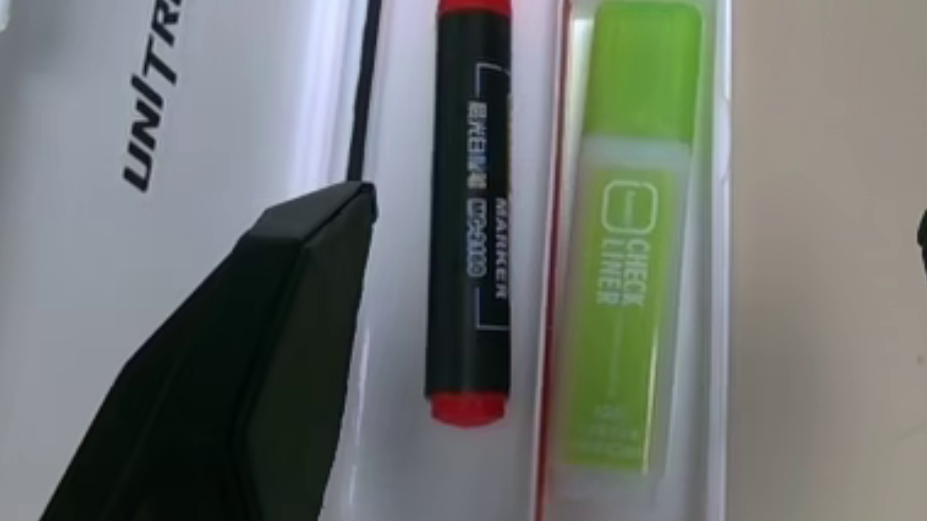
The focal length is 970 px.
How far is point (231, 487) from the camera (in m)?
0.078
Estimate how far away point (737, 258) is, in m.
0.217
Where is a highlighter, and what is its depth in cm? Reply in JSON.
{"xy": [646, 45], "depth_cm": 21.9}
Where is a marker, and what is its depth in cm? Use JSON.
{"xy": [468, 270], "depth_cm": 20.6}
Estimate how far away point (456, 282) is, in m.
0.206
